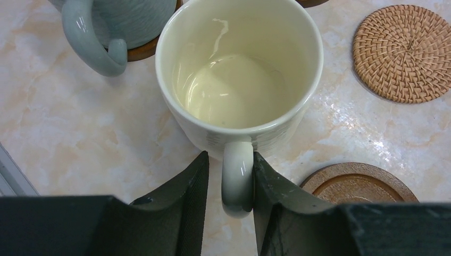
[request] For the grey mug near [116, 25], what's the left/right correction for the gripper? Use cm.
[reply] left 9.1
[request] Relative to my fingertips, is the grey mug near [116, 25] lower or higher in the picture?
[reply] higher
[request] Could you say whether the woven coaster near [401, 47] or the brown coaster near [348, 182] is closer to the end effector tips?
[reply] brown coaster
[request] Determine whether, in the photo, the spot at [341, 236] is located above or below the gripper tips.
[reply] below
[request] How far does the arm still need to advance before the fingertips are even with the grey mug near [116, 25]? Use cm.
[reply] 10.0
